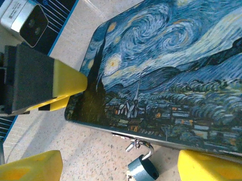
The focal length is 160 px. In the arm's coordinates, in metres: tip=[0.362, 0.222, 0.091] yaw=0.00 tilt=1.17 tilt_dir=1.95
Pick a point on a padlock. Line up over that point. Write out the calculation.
Padlock: pixel (142, 171)
Spot straight below the gripper: (177, 172)
Error right in the image ≈ -0.025 m
Error up in the image ≈ 0.002 m
Image right, in the arm's axes = (cos(yaw), sin(yaw)) = (cos(0.00), sin(0.00)) = (1.000, 0.000)
Image up, in the arm's axes = (-sin(yaw), cos(yaw)) = (0.000, 1.000)
Move = error right · image right + error up · image up = -0.025 · (1.000, 0.000) + 0.002 · (0.000, 1.000) = (-0.025, 0.002) m
Target = tip + move = (0.362, 0.222) + (-0.025, 0.002) = (0.337, 0.224) m
Length of the move = √((-0.025)² + 0.002²) = 0.025 m
Already lined up (within 0.02 m)? 0.025 ≥ 0.02, so no
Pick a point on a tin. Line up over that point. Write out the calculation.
Tin: pixel (169, 81)
Spot straight below the gripper: (177, 172)
Error right in the image ≈ 0.036 m, ignoring height (the point only appears left of the landing spot because of the viewpoint)
Error up in the image ≈ 0.041 m
Image right, in the arm's axes = (cos(yaw), sin(yaw)) = (cos(0.00), sin(0.00)) = (1.000, 0.000)
Image up, in the arm's axes = (-sin(yaw), cos(yaw)) = (0.000, 1.000)
Move = error right · image right + error up · image up = 0.036 · (1.000, 0.000) + 0.041 · (0.000, 1.000) = (0.036, 0.041) m
Target = tip + move = (0.362, 0.222) + (0.036, 0.041) = (0.398, 0.263) m
Length of the move = √(0.036² + 0.041²) = 0.055 m
Already lined up (within 0.02 m)? 0.055 ≥ 0.02, so no
